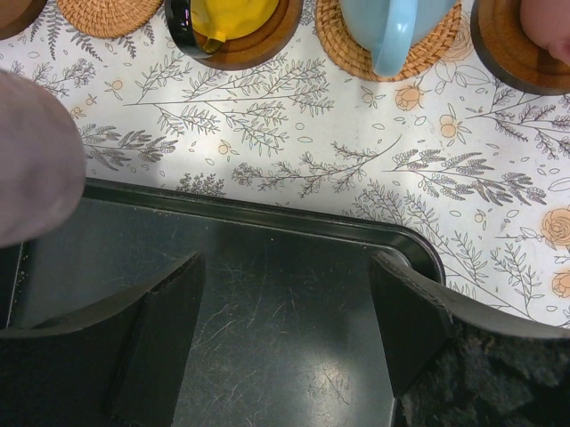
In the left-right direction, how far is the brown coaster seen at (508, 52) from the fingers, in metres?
0.155m to the right
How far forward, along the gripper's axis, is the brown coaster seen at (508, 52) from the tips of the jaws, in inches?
roughly 6.5in
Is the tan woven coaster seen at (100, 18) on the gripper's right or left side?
left
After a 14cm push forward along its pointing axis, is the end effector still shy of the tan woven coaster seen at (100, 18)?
yes
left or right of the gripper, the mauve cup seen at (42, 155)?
left
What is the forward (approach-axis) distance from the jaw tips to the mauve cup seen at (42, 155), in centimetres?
roughly 3.4cm
